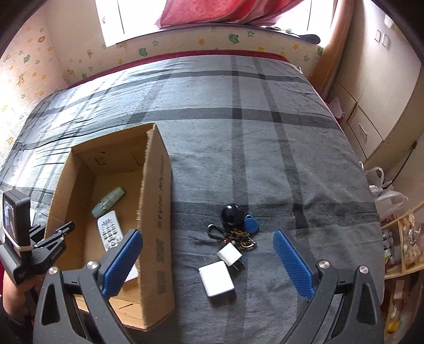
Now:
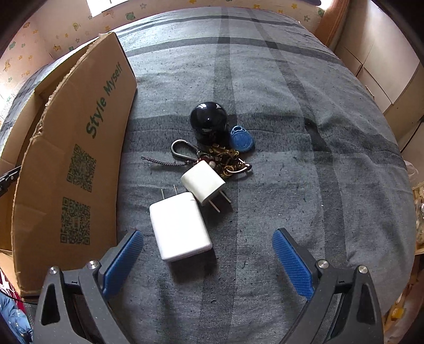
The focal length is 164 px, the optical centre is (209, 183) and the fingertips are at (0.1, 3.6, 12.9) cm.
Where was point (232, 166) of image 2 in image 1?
[244, 242]
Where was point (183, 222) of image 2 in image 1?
[220, 277]
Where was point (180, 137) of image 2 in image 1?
[212, 222]
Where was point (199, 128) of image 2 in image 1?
[226, 221]
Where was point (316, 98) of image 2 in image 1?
[306, 181]
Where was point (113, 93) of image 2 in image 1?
[163, 186]
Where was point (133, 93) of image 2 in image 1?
[170, 175]
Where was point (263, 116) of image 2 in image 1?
[265, 206]
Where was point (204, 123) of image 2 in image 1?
[229, 219]
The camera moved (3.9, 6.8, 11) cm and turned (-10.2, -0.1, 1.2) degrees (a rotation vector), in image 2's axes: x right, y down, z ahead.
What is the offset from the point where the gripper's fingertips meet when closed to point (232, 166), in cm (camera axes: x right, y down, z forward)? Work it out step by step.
Same point in image 1: (244, 242)
Lens distortion: too large to triangulate
Depth by eye ≈ 16.0 cm
Right of the camera = (x - centre x) · depth / focal length = (232 - 209) · 16.0 / 164 = 2.2 cm
Down from the camera = (y - centre y) · depth / focal length = (166 - 183) · 16.0 / 164 = -1.7 cm
Offset = (right, down, depth) - fingertips = (2.2, -1.7, 16.0) - (0.1, 3.6, 12.9) = (2.1, -5.3, 3.1) cm
Is that point where the fingertips would close? no
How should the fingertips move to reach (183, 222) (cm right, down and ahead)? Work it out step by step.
Same point in image 1: (220, 277)
Lens distortion: too large to triangulate
Depth by eye ≈ 12.4 cm
Right of the camera = (x - centre x) · depth / focal length = (183 - 209) · 12.4 / 164 = -2.0 cm
Down from the camera = (y - centre y) · depth / focal length = (222 - 183) · 12.4 / 164 = 2.9 cm
Offset = (right, down, depth) - fingertips = (-2.0, 2.9, 12.4) - (0.1, 3.6, 12.9) = (-2.1, -0.7, -0.5) cm
Is that point where the fingertips would close? maybe
